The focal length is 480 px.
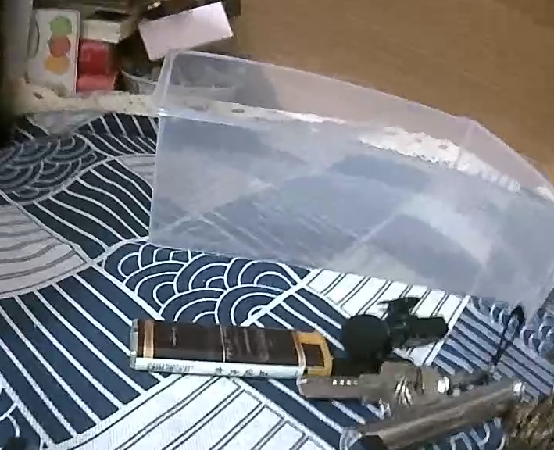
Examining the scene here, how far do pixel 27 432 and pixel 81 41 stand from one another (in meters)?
0.302

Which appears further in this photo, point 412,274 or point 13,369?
point 412,274

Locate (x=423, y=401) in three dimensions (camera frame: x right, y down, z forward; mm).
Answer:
(62, 69, 182)

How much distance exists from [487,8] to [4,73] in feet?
1.531

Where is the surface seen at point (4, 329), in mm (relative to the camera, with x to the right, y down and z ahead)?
(-103, 37, 158)

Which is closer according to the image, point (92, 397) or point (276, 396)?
point (92, 397)

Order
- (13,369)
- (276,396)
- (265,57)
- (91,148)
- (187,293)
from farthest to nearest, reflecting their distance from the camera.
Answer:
1. (265,57)
2. (91,148)
3. (187,293)
4. (276,396)
5. (13,369)

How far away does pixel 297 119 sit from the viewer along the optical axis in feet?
1.294

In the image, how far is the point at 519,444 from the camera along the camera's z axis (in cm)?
17.6

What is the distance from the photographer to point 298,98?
0.370m

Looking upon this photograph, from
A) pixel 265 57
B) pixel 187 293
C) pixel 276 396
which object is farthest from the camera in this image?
pixel 265 57

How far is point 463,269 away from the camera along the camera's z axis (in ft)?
0.864

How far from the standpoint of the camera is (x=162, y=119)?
0.644 ft

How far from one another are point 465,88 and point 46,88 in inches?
16.57

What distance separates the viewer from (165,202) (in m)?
0.219

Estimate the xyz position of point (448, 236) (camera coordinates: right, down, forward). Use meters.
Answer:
(0.093, 0.003, 0.249)

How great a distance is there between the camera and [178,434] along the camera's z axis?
146 mm

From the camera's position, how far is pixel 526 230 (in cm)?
25.0

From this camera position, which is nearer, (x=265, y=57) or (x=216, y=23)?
(x=216, y=23)

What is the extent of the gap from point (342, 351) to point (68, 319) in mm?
119

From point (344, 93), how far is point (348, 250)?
164 mm

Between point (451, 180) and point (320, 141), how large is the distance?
0.071 metres

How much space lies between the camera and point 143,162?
0.301 m
